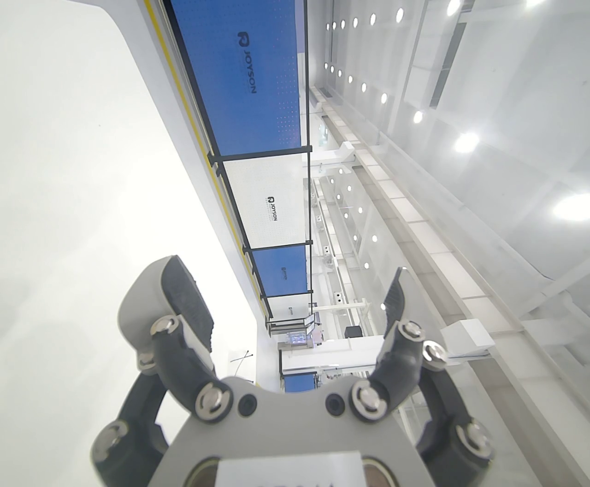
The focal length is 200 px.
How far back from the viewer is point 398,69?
3.60 metres

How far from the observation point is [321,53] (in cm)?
593.7

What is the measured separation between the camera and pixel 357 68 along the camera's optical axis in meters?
4.87

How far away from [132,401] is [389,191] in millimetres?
4528

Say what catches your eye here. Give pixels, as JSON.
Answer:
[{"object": "zip ties", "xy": [242, 356]}]

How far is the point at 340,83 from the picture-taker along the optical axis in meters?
5.85

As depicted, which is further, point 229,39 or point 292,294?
point 292,294

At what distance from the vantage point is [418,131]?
133.34 inches

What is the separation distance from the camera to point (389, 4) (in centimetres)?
361.0

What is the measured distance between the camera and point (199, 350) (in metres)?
0.08

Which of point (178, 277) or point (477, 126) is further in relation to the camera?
point (477, 126)

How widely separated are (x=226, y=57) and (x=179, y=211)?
980 millimetres

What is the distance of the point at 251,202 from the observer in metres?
1.54

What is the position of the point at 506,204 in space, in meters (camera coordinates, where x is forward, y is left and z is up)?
(2.306, -2.480, 0.459)

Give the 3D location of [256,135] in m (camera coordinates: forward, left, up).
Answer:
(1.190, 0.175, 0.637)

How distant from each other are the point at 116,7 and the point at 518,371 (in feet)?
14.11

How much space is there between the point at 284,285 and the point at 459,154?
2.94 m

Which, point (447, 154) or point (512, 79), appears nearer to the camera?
point (512, 79)
